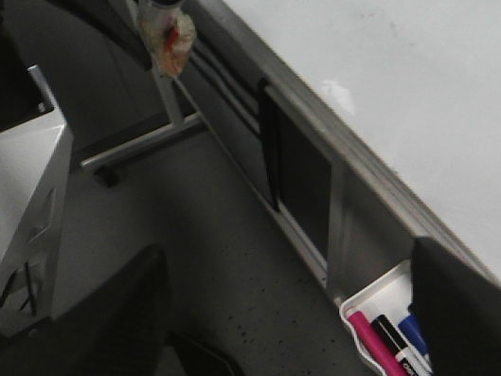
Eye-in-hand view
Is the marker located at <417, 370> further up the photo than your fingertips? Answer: no
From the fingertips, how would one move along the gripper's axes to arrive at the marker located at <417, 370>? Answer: right: 4 in, down: 8 in, forward: 7 in
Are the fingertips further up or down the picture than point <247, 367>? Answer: up
